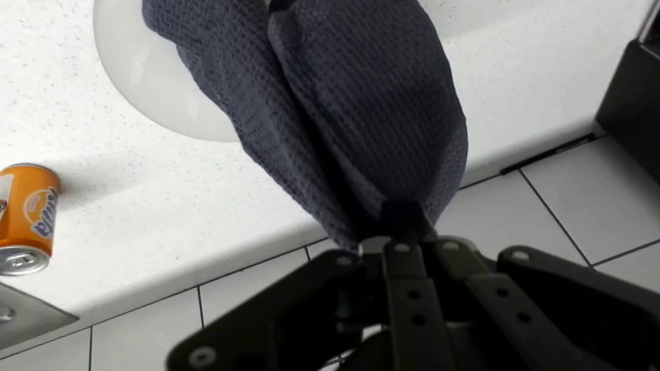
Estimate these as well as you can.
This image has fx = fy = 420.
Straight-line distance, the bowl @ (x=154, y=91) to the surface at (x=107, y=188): 0.232 m.
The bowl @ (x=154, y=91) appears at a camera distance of 0.327 m.
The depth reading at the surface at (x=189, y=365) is 0.082 m.
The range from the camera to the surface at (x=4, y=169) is 0.438 m.
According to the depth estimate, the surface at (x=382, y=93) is 0.159 m from the camera.
